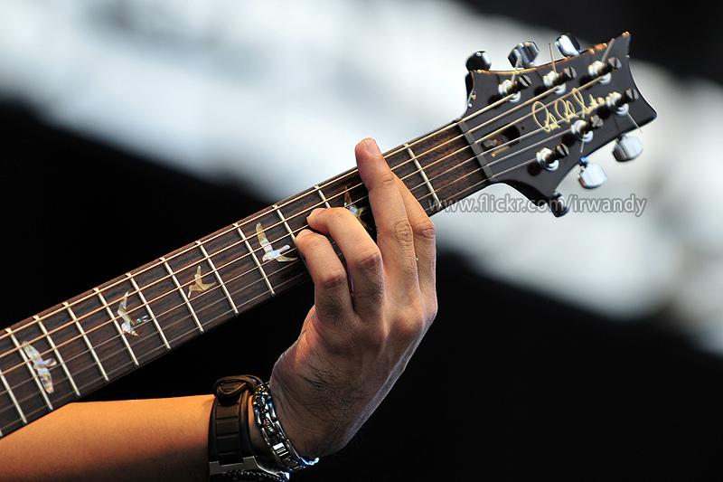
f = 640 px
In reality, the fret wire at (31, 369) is 0.3 centimetres wide.
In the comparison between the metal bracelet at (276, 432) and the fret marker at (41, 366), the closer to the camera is the fret marker.
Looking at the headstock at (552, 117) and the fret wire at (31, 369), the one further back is the headstock.
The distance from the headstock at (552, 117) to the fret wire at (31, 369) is 35.2 centimetres.
